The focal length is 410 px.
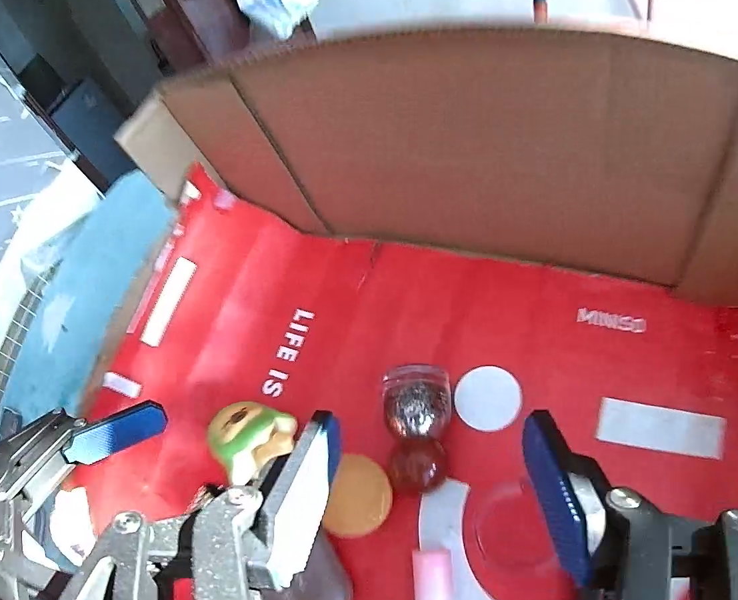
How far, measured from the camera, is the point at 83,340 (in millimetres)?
337

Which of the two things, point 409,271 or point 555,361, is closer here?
point 555,361

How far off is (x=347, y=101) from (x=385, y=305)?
0.112 metres

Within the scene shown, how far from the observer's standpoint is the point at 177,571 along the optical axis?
0.069 m

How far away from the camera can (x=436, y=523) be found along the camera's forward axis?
0.161 m

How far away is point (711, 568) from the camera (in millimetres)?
48

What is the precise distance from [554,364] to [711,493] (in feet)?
0.336

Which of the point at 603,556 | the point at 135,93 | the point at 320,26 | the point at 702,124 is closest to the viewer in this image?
the point at 603,556

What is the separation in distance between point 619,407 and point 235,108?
0.787 feet

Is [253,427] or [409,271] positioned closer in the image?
[253,427]

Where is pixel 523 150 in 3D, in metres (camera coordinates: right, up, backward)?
(0.059, 0.060, -0.146)

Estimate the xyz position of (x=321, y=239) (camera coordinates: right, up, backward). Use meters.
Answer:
(-0.032, 0.040, -0.269)

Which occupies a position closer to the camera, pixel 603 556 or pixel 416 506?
pixel 603 556

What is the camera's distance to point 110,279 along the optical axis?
0.364 metres

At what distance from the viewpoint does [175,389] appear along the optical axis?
0.230 metres

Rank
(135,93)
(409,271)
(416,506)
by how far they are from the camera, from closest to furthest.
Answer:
1. (416,506)
2. (409,271)
3. (135,93)

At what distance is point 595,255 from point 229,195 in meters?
0.230

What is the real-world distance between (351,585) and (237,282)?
18.8cm

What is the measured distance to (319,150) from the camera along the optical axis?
19.9 cm

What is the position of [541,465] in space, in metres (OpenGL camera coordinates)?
(0.046, -0.045, -0.097)

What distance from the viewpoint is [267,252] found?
0.873ft

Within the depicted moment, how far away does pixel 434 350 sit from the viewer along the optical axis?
0.667 ft

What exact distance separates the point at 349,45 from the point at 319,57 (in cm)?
1.6
